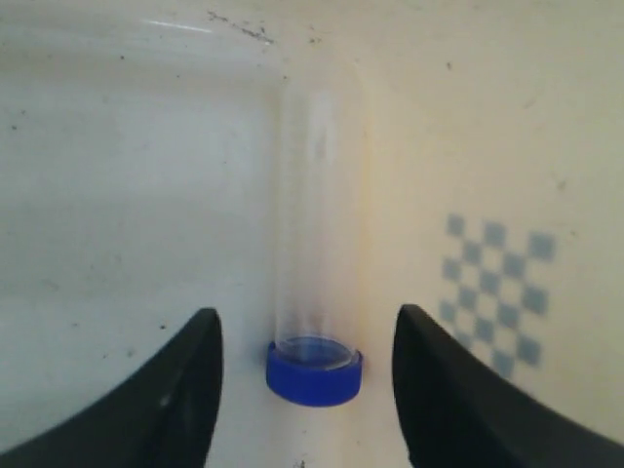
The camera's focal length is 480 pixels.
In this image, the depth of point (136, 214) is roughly 158 mm.
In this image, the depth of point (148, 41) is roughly 152 mm.
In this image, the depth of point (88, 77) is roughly 147 mm.
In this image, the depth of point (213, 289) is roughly 172 mm.
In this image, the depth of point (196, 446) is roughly 93 mm.
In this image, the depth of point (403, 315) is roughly 113 mm.
